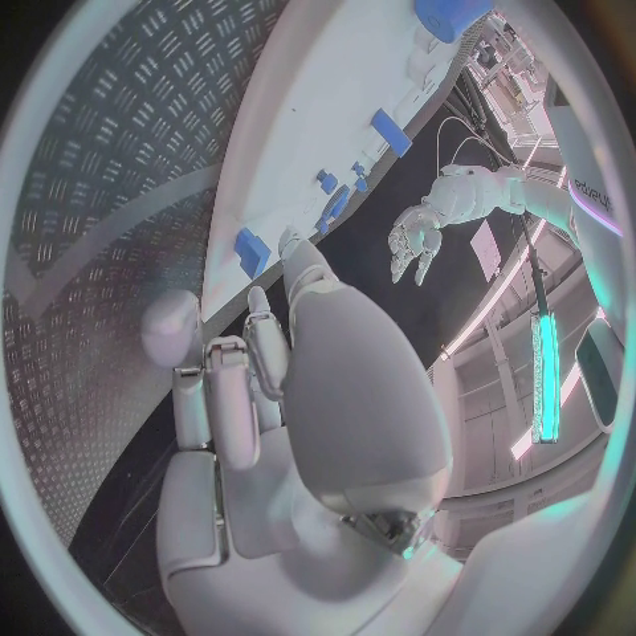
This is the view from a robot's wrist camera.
Question: How far does the camera sit from point 453,383? (in cm) Number only.
Answer: 229

Question: Work out how far point 236,153 is from the camera's viewpoint. (in cm) Number only.
Answer: 7

Question: I need the depth offset of point 451,317 relative to point 240,174, please. (in cm) Number only.
Answer: 101

Question: Estimate depth: point 298,154. (in cm) Number only.
Answer: 9

Question: What is the depth value of point 302,151? (in cm) Number only.
Answer: 9

Question: I'd like to know the distance between point 302,151 and point 453,383. (in cm) Number only.
Answer: 333

